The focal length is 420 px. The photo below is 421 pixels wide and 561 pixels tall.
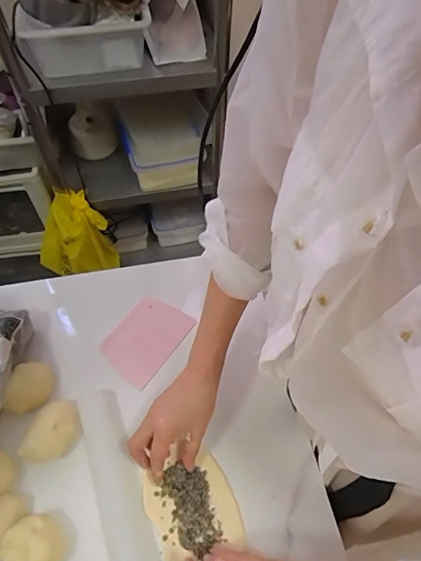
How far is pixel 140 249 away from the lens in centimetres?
155.5

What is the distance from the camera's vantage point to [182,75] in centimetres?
102.6

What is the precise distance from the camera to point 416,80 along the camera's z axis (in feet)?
0.58

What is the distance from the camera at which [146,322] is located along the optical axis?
24.39 inches

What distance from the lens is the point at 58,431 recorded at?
0.51 metres

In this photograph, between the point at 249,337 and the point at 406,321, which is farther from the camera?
the point at 249,337

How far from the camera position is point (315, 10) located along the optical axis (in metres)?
0.24

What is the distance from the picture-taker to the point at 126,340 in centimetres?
60.4

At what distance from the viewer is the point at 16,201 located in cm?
123.7

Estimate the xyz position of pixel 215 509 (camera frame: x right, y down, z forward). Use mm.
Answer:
(5, 265, 483)

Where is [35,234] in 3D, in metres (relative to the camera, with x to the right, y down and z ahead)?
(-0.573, -0.151, 1.366)

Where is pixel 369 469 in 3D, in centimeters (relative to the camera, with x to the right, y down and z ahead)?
(12.2, 14.5, 32.1)

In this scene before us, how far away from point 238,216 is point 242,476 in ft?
1.03

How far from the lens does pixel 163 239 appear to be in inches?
61.67

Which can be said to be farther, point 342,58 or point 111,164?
point 111,164

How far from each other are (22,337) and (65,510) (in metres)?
0.23

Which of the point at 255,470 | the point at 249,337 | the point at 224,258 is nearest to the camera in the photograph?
the point at 224,258

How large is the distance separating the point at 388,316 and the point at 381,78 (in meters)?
0.12

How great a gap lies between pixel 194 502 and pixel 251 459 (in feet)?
0.28

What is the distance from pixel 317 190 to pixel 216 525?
0.40 m

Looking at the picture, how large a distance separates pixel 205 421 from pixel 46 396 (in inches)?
8.94

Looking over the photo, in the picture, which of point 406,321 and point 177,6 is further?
point 177,6

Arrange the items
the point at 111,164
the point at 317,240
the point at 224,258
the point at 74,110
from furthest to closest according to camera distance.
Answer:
the point at 111,164 > the point at 74,110 > the point at 224,258 > the point at 317,240
